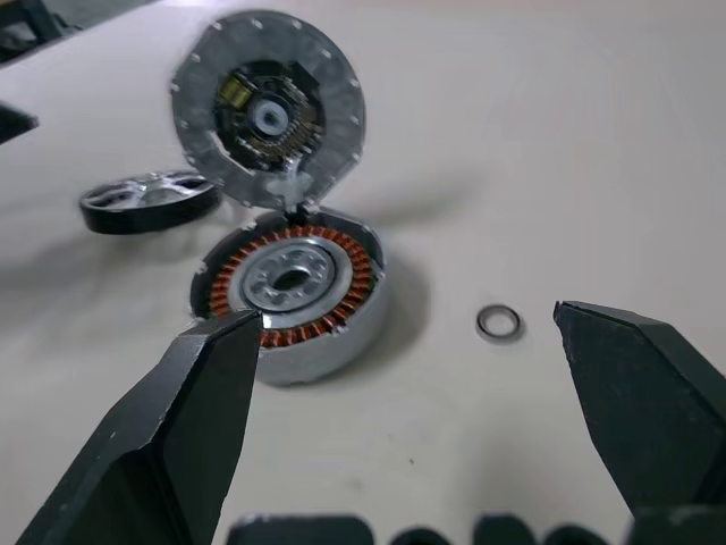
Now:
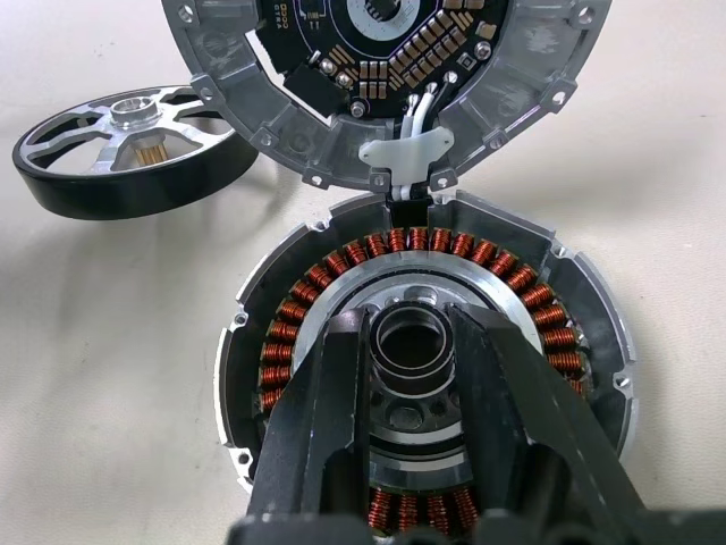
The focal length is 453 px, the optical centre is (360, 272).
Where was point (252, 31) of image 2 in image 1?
[213, 132]
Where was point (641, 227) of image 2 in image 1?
[433, 228]
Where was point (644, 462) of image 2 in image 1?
[411, 330]
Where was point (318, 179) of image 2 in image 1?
[247, 203]
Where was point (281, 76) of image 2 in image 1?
[228, 152]
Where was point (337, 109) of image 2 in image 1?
[255, 167]
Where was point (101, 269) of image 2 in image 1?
[125, 271]
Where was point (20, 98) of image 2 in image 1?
[75, 186]
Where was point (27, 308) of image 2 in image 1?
[79, 293]
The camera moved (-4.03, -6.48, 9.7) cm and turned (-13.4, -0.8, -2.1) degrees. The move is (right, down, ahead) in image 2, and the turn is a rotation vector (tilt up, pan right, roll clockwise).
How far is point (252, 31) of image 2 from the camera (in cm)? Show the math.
In image 1: (213, 132)
Lens distortion: small
Corrected for the turn = (213, 132) rotated by (13.4, 0.8, 2.1) degrees = (212, -1)
Shift in x = 212 − 252 = -40 px
Pixels from centre = 212 − 360 = -148 px
Depth = (focal length × move right − pixels from centre × move ahead) / shift = (453 × (-4.03) − (-148) × 9.7) / (-40) = (-1825.59 − (-1435.6)) / (-40) = -389.99 / (-40) = 9.7 cm
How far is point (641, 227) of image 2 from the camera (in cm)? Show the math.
In image 1: (433, 228)
Lens distortion: small
Corrected for the turn = (433, 228) rotated by (13.4, 0.8, 2.1) degrees = (447, 119)
Shift in x = 447 − 641 = -194 px
Pixels from centre = 447 − 360 = 87 px
Depth = (focal length × move right − pixels from centre × move ahead) / shift = (453 × (-4.03) − 87 × 9.7) / (-194) = (-1825.59 − 843.9) / (-194) = -2669.49 / (-194) = 13.8 cm
